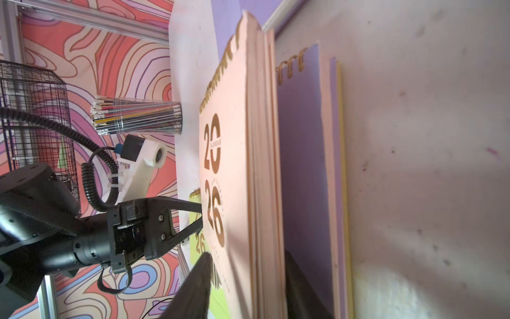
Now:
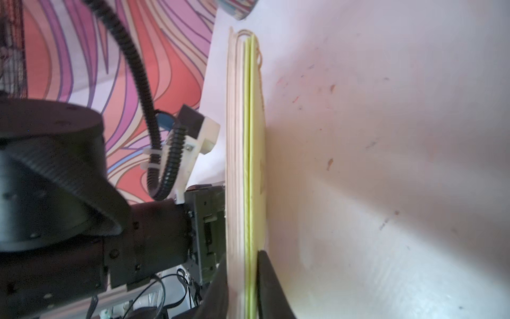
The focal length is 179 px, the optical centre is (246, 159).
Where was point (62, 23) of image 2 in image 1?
[94, 162]
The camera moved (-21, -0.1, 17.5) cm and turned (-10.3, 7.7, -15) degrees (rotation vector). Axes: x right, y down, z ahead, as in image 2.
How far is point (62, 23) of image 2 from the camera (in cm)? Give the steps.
Same point in image 1: (94, 162)
Lens distortion: small, but non-square pixels can throw off triangulation
Depth by eye ≈ 30.2 cm
